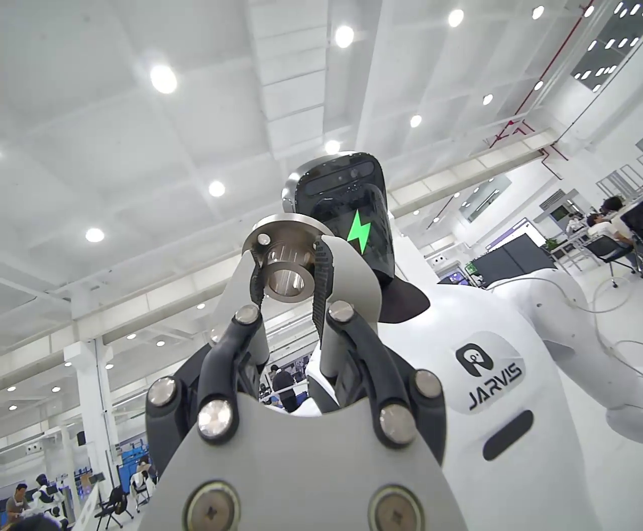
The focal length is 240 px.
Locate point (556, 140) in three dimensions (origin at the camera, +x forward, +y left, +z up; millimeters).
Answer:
(4813, -5569, 2633)

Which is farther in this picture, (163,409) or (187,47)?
(187,47)

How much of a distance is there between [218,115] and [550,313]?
142.87 inches

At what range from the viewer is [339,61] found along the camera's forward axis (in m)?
3.061

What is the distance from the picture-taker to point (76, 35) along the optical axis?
6.395 ft

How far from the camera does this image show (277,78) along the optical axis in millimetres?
2949

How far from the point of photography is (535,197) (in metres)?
5.171

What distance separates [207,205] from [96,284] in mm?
2562

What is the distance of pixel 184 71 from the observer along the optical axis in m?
2.534

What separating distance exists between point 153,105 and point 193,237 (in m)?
2.164

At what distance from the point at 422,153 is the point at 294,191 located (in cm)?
558.4

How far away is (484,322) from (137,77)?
3506 mm

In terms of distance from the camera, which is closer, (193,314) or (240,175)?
(240,175)

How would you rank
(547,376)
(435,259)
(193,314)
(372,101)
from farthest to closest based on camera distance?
1. (435,259)
2. (193,314)
3. (372,101)
4. (547,376)

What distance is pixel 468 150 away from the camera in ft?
17.621

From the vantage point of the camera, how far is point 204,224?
428.2cm

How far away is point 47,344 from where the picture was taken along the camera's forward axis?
172.10 inches

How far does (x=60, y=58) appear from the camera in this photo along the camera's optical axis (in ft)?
6.632

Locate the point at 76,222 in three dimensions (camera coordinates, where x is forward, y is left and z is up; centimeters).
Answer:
(334.1, 328.2, 51.6)

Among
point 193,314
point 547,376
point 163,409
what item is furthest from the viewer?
point 193,314

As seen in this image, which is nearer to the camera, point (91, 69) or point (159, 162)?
point (91, 69)

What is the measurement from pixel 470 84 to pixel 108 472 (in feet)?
30.097

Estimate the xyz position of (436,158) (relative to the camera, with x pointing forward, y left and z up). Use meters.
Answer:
(5.215, -2.880, 2.217)
